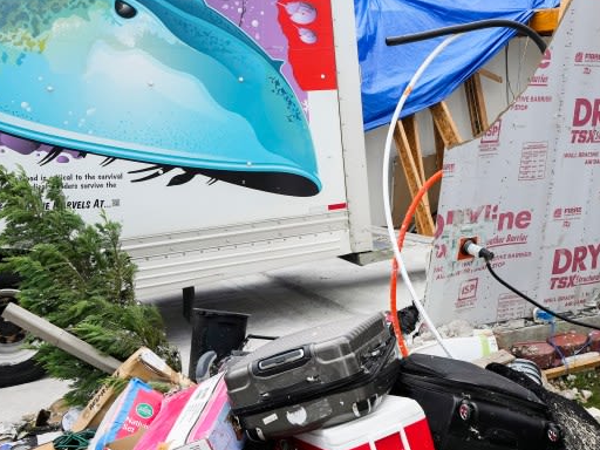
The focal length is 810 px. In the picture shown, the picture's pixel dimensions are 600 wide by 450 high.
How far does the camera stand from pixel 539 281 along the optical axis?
5.68 m

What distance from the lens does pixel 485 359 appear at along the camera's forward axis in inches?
168

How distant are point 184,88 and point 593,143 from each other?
3.00m

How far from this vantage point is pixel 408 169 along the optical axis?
921 centimetres

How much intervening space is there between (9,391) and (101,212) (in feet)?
4.84

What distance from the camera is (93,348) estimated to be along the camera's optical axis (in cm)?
469

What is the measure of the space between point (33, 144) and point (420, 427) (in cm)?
379

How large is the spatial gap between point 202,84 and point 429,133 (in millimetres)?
4351

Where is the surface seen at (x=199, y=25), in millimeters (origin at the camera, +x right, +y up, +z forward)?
(-675, 1418, 6013)

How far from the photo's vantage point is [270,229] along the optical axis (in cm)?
633

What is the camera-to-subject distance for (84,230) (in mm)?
5113

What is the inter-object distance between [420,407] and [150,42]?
12.6 ft

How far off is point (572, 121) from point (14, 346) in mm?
4288

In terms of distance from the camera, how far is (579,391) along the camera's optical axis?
16.7 feet

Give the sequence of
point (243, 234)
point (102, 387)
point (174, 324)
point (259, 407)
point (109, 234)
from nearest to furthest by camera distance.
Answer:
point (259, 407)
point (102, 387)
point (109, 234)
point (243, 234)
point (174, 324)

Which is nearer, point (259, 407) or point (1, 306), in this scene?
point (259, 407)

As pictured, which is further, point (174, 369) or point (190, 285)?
point (190, 285)

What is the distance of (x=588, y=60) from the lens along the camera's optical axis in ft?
18.3

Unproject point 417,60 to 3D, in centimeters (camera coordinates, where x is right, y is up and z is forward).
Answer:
(133, 184, 895)

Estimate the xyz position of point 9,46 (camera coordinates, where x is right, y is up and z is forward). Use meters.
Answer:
(-1.81, 1.14, 5.67)

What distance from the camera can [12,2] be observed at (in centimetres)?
564

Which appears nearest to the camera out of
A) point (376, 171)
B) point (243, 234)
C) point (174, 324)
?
point (243, 234)

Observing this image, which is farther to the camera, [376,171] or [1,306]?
[376,171]
